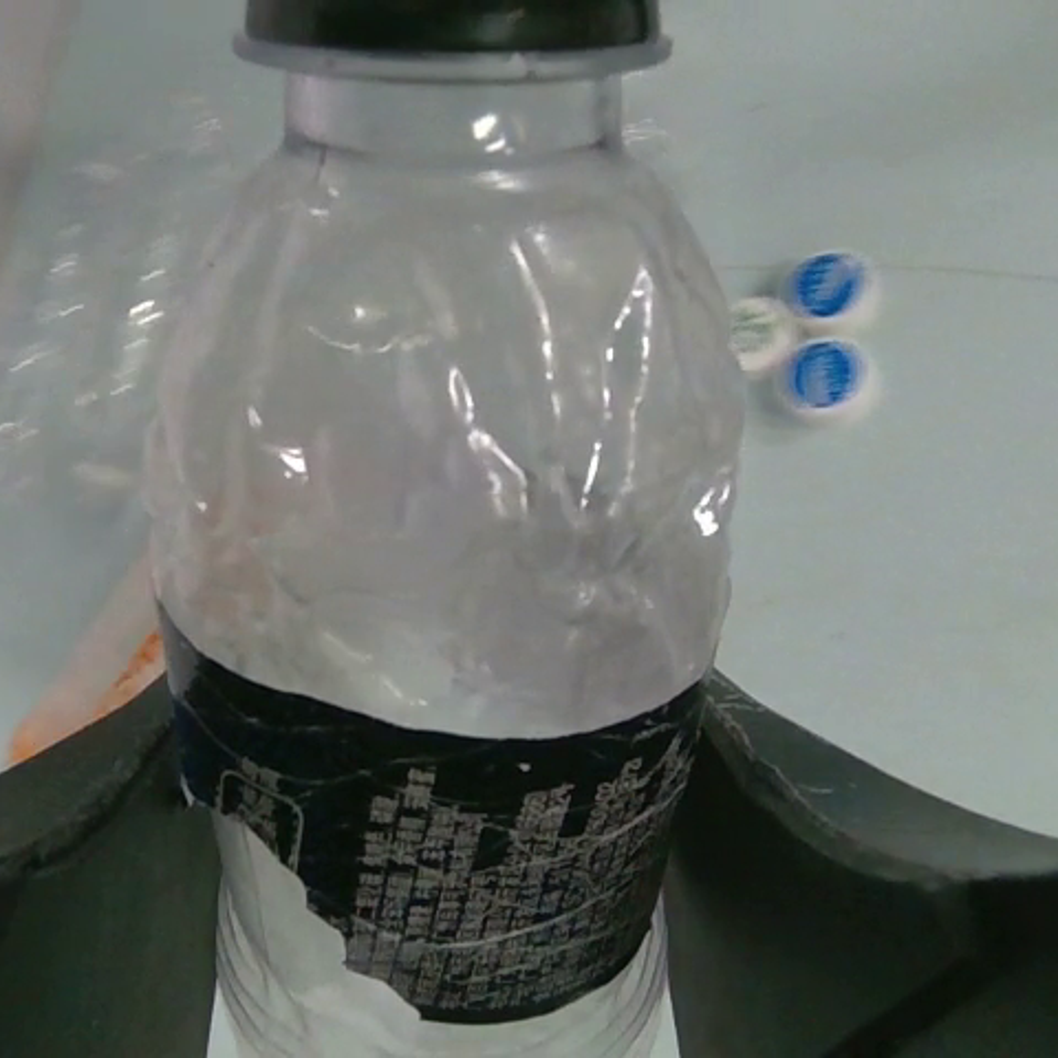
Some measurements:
Teleop here, how wide is the white cap @ (829, 287) so I can set the jaws?
a) 1.8 cm
b) 6.1 cm
c) 1.0 cm
d) 3.3 cm
Answer: d
What distance is there between the bottle @ (446, 430) and the white cap @ (829, 287)?
a) 31.0 cm
b) 3.7 cm
c) 15.2 cm
d) 7.5 cm
Answer: a
Between the white cap @ (829, 287) and the bottle, which is further from where the shot was taken?
a) the white cap
b) the bottle
Answer: a
Find the distance between the torn black label and the camera.
a) 8.0 cm
b) 4.6 cm
Answer: a
